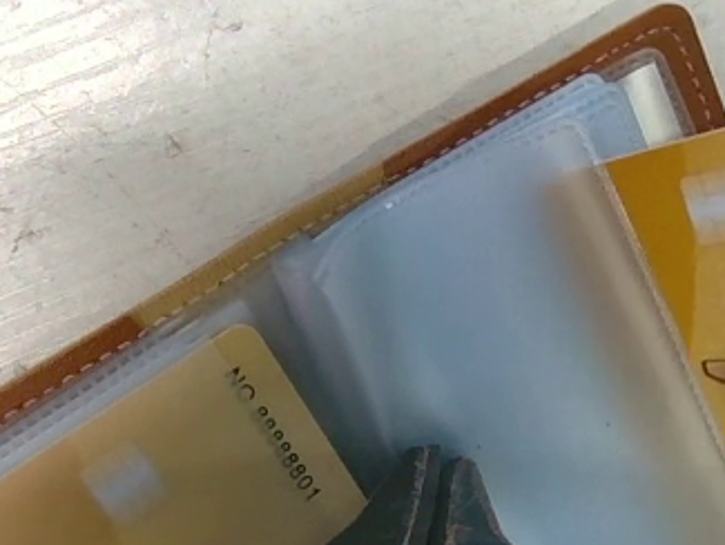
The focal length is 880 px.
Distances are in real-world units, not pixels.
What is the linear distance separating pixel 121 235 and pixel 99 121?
0.02 meters

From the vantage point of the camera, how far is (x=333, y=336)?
0.14 metres

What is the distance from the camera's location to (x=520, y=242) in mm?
139

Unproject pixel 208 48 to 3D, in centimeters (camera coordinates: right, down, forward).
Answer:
(-2.2, -3.2, 13.7)

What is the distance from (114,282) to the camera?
13.6cm

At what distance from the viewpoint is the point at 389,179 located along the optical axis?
0.476ft

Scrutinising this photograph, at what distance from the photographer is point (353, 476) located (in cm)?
14.3

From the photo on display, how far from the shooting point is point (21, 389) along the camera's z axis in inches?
5.26

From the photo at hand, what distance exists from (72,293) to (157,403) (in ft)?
0.07

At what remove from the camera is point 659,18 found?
0.15m

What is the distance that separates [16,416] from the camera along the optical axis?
133mm

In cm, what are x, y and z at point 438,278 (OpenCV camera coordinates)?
(1.2, 0.1, 14.0)

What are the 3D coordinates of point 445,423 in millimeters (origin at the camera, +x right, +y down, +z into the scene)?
(14, 25, 145)

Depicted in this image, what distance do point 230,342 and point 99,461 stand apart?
0.081 feet

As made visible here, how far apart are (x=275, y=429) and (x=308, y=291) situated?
0.071 feet

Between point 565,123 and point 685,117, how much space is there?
33mm

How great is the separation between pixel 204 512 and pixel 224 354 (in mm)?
24

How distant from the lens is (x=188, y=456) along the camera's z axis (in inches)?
5.12
